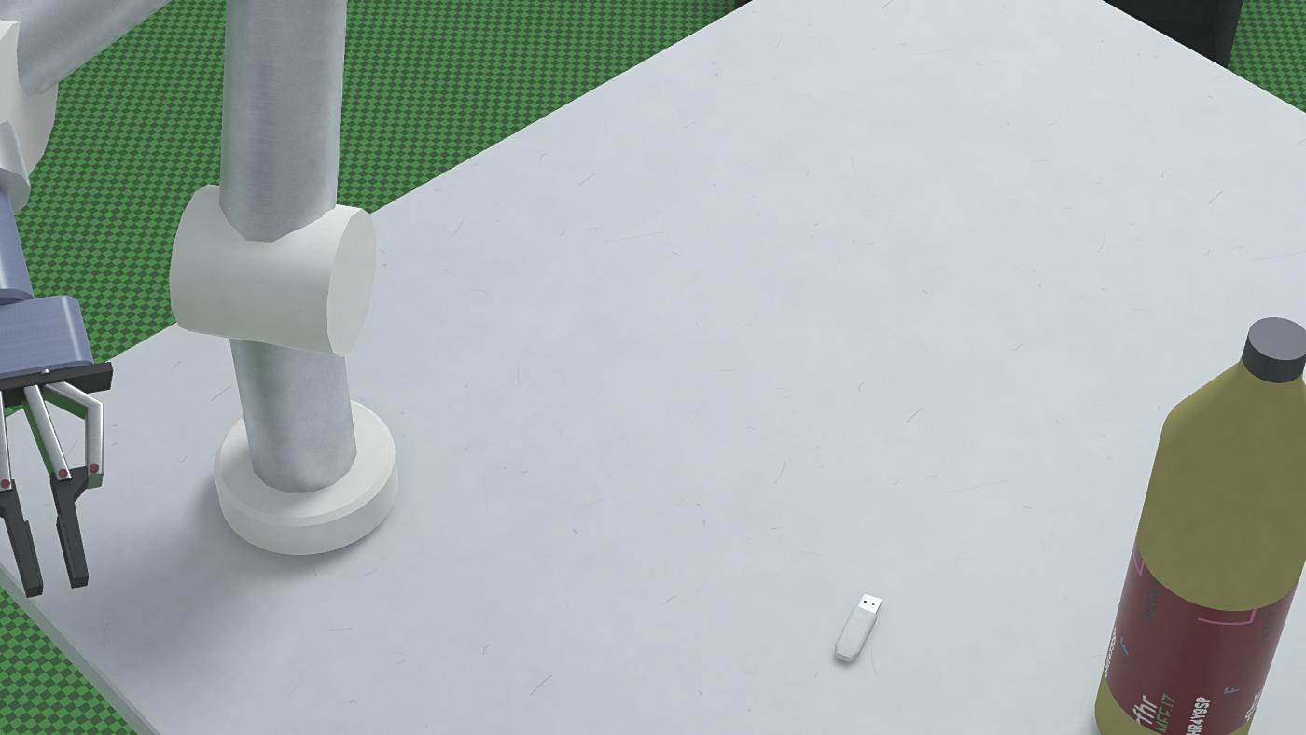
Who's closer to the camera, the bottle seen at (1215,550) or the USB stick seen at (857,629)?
the bottle
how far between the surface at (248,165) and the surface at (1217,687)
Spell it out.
sixty centimetres
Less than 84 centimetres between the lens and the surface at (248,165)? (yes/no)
no
